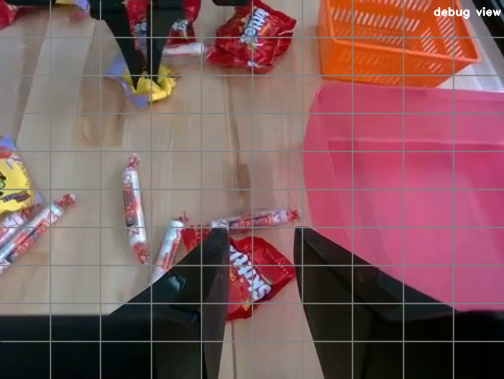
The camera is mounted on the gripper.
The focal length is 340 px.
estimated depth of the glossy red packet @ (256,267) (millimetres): 248
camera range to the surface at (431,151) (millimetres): 350
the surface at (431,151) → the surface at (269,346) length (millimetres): 249
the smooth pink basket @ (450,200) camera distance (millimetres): 327
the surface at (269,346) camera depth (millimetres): 244
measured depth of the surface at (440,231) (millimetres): 309
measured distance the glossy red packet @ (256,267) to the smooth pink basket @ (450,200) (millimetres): 205
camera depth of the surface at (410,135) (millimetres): 350
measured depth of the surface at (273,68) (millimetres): 364
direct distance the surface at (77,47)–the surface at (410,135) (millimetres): 348
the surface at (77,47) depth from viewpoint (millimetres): 335
